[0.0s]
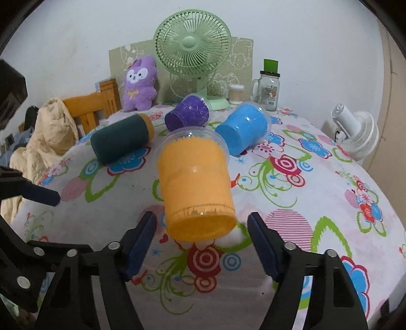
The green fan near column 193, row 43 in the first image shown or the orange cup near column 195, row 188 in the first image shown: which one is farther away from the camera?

The green fan.

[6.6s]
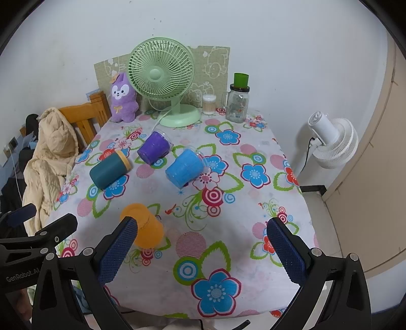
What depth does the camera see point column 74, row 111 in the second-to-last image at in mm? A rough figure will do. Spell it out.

Five hundred twenty-three millimetres.

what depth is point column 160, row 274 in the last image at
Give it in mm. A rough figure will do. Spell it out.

Two hundred thirty-two millimetres.

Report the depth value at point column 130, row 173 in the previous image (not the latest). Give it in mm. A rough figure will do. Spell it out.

Two hundred seven millimetres.

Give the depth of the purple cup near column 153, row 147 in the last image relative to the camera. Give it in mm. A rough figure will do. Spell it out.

Three hundred eighty-eight millimetres.

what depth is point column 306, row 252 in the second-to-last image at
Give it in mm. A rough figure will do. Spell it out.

Sixty-four millimetres.

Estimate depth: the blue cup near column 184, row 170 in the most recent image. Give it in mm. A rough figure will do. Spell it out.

Three hundred thirty-four millimetres.

